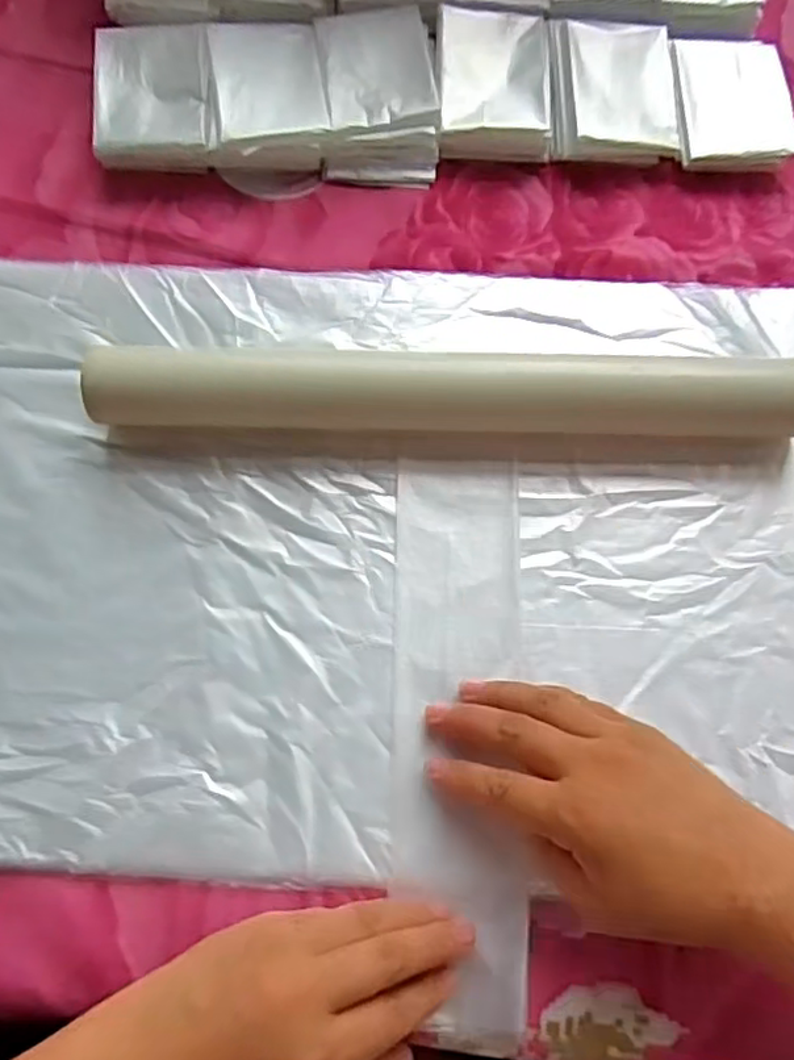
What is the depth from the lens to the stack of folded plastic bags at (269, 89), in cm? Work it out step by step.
Edge pixels: (268, 24), (268, 170)
Real size parallel to the image plane ~ 8.4 cm
Apparent size = 170 - 24 = 146 px
Focal length ~ 750 px
Distance from the camera = focal length * real size / apparent size = 750 * 8.4 / 146 = 43.2 cm
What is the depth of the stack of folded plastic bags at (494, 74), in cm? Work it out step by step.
Edge pixels: (494, 10), (494, 161)
Real size parallel to the image plane ~ 8.9 cm
Apparent size = 161 - 10 = 151 px
Distance from the camera = focal length * real size / apparent size = 750 * 8.9 / 151 = 44.2 cm
